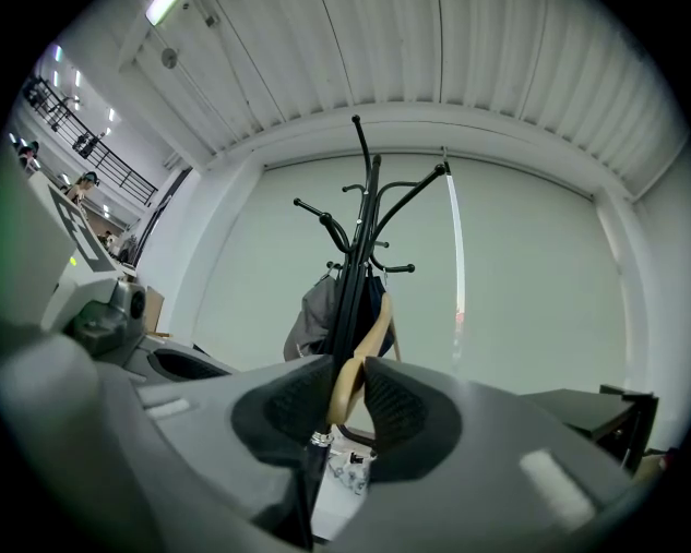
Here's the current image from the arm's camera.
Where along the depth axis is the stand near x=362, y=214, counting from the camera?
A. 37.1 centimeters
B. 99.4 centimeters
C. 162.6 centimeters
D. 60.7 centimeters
A
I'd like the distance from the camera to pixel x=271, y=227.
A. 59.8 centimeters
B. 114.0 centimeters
B
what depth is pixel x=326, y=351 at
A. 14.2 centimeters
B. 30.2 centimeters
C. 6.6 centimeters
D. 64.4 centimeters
B
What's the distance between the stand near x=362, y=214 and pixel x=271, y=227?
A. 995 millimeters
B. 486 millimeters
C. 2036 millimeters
A
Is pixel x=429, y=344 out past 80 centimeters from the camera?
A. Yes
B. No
B
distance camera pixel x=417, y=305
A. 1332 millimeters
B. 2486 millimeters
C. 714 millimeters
C
